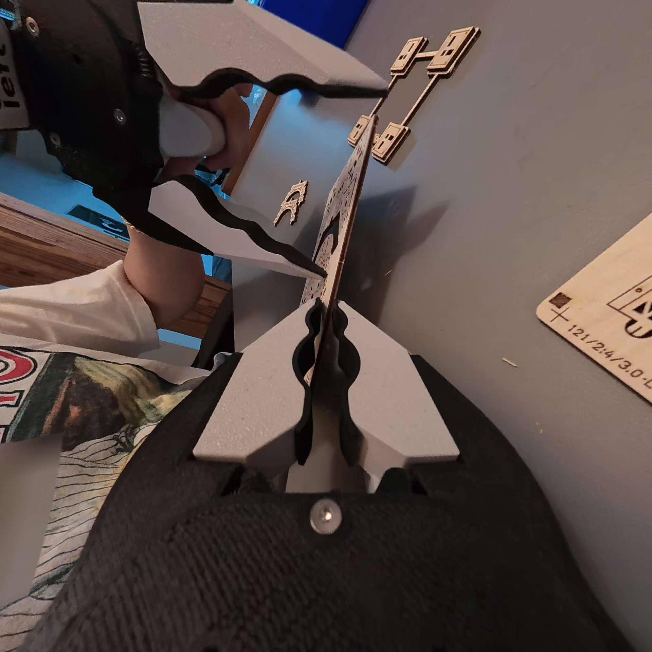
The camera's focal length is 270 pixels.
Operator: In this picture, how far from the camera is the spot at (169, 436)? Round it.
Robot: 7 centimeters
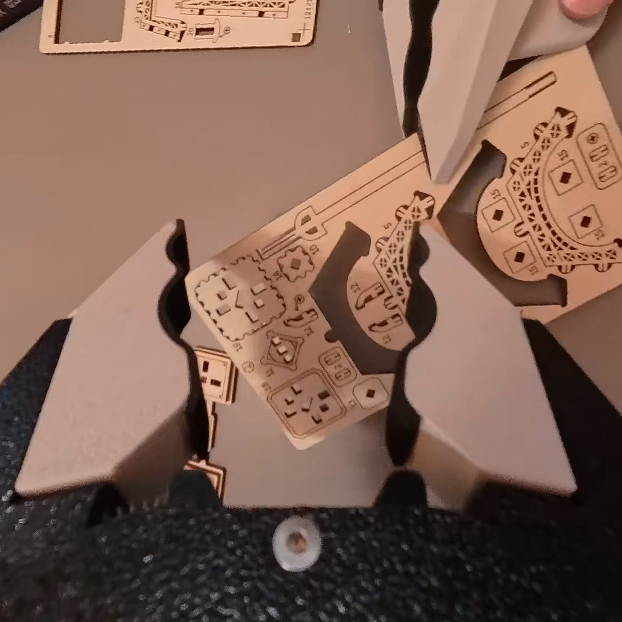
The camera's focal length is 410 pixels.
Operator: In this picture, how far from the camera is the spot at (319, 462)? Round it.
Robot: 20 centimeters
